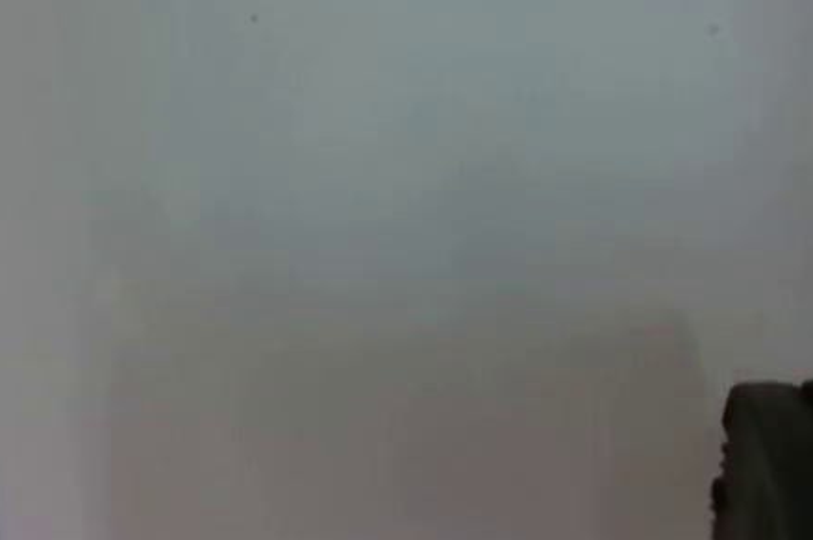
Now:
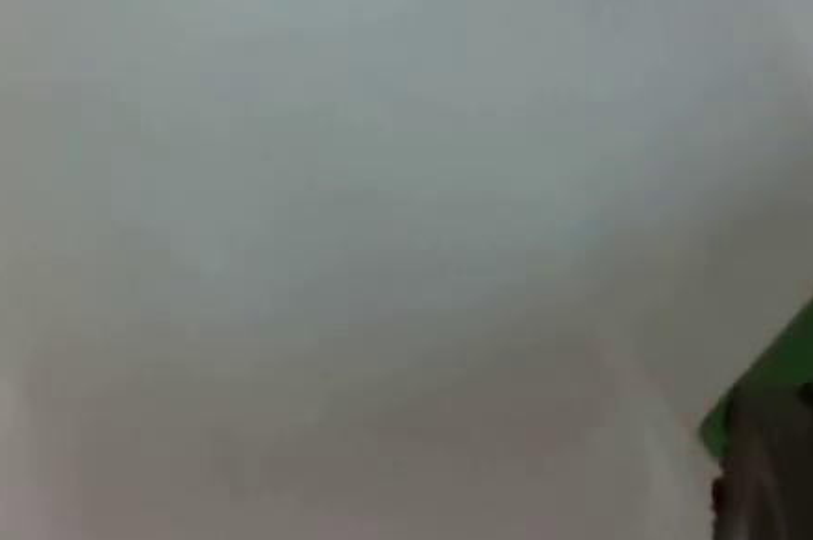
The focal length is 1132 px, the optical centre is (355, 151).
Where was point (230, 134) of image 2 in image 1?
out of view
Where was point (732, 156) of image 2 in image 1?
out of view
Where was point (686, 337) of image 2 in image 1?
out of view
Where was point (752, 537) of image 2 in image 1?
on the gripper
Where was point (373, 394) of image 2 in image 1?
out of view
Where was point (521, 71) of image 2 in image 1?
out of view
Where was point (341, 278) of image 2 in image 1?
out of view
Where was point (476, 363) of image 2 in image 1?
out of view
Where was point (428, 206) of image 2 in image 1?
out of view
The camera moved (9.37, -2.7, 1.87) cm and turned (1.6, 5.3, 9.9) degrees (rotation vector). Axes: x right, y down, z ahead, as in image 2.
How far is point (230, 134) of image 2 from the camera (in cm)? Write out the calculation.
Same point in image 1: out of view, so can't triangulate
Estimated depth ≈ 14.7 cm
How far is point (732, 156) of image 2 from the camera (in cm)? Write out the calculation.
Same point in image 1: out of view, so can't triangulate
Estimated depth ≈ 16.6 cm
